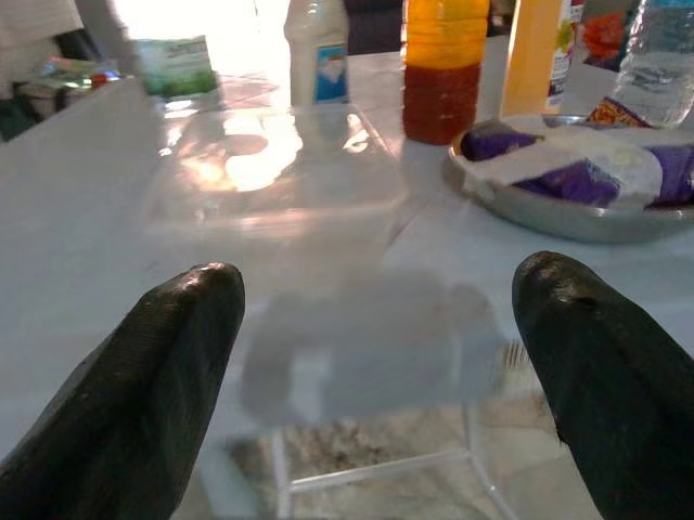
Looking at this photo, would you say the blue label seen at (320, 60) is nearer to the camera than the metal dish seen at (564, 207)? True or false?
false
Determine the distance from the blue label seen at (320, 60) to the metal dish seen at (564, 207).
roughly 0.22 m
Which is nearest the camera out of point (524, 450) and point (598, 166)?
point (598, 166)
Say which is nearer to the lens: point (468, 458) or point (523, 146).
point (523, 146)
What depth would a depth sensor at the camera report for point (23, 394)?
roughly 0.16 m
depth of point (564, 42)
roughly 0.36 m
